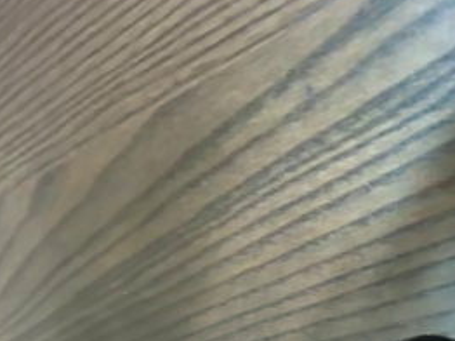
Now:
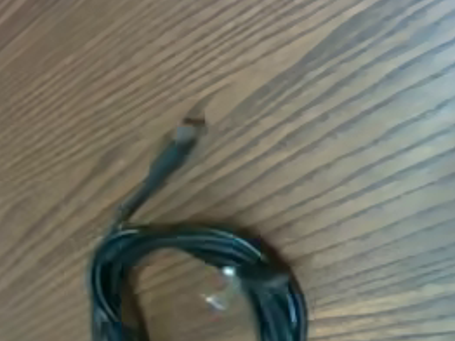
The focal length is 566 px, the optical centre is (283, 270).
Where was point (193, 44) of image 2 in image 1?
out of view
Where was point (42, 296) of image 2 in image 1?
[204, 270]
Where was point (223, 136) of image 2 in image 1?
out of view
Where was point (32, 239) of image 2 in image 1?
[193, 170]
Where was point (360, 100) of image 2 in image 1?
out of view
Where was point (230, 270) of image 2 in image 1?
moved
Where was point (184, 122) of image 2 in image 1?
out of view
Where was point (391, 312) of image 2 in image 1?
out of view
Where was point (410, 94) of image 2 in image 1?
out of view
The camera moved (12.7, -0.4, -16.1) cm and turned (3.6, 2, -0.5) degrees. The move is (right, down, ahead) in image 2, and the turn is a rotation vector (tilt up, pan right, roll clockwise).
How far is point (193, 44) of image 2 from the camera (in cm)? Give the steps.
In image 1: out of view, so can't triangulate
Depth ≈ 27.1 cm
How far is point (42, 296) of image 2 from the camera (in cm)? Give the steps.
In image 1: (204, 270)
Lens distortion: small
Corrected for the turn = (204, 270) rotated by (-3.6, -2, 0.5) degrees = (183, 305)
Disparity in x = 183 - 42 = 141 px
Pixels from centre = 183 - 283 = -100 px
Depth = (focal length * move right - pixels from centre * move ahead) / disparity = (566 * 12.7 - (-100) * (-16.1)) / 141 = (7188.2 - 1610) / 141 = 5578.2 / 141 = 39.6 cm
